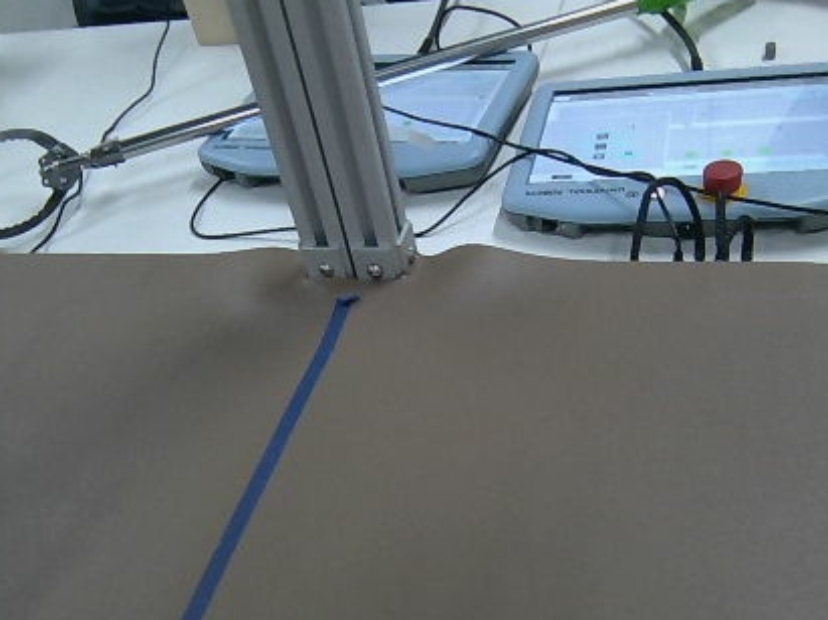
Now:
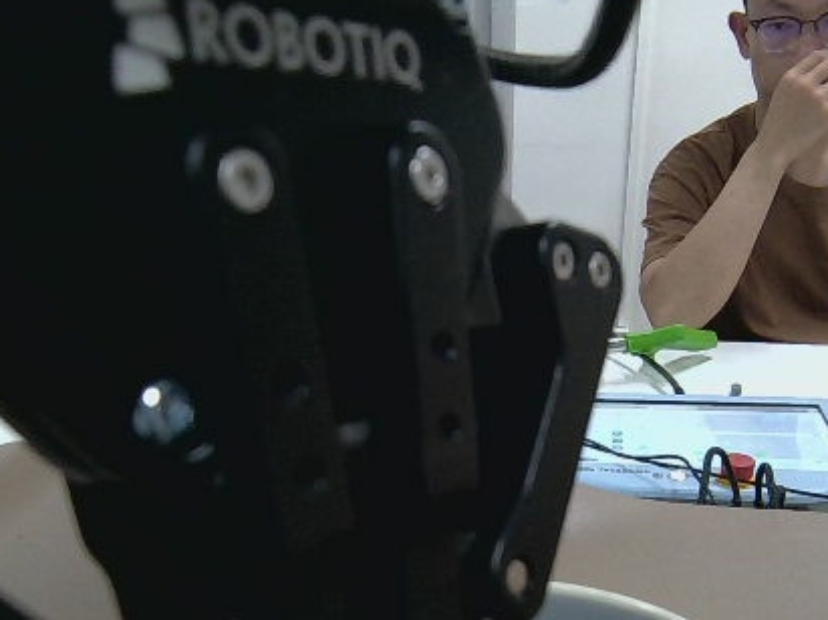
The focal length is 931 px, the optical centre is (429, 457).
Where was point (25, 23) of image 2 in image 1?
out of view
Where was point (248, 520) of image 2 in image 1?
out of view
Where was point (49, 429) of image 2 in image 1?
out of view
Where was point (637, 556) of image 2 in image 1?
[531, 339]
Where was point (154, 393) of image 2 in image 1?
out of view
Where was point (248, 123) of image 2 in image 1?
out of view
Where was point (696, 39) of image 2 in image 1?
out of view
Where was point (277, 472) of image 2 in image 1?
out of view
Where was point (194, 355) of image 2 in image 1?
out of view
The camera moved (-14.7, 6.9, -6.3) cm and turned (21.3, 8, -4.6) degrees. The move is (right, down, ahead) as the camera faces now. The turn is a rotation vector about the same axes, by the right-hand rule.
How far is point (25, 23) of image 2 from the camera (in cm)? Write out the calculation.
Match in image 1: out of view, so can't triangulate
Estimated depth: about 8.7 cm
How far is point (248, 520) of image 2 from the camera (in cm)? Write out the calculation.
Match in image 1: out of view, so can't triangulate
Estimated depth: about 10.7 cm
